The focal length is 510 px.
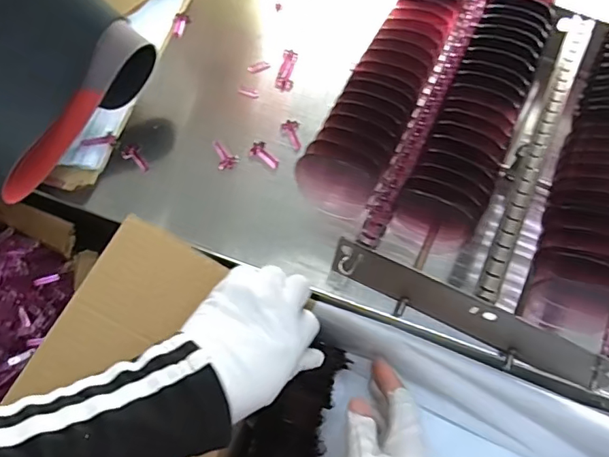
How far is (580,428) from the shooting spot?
39.1 cm

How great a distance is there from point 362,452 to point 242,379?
101mm

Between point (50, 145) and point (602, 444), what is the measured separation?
1.586 ft

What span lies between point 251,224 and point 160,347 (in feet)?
1.85

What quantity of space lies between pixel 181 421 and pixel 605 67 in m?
0.41

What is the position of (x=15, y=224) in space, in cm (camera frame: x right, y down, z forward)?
(-26.0, -0.4, 45.1)

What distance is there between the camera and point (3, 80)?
1.414ft

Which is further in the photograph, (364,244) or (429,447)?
(429,447)

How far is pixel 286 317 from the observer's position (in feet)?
1.18

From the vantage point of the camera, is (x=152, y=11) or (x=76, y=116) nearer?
(x=76, y=116)

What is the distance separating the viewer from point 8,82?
433mm

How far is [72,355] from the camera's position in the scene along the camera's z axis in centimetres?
35.0

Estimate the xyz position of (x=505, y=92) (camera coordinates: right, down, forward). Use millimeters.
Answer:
(140, -95, 364)

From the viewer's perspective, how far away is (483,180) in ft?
1.12

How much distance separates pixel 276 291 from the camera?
362mm

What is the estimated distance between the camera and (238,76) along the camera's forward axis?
795mm

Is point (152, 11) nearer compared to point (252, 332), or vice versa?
point (252, 332)

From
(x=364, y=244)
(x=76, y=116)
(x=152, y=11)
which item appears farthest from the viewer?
(x=152, y=11)

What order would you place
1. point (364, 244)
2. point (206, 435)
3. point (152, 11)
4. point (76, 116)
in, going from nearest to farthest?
point (206, 435), point (364, 244), point (76, 116), point (152, 11)

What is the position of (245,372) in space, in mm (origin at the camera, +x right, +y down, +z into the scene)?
(-39, 93, 327)

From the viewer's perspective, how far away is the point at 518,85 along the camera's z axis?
366mm

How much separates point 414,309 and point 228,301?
0.15m

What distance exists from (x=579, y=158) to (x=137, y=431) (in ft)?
1.15
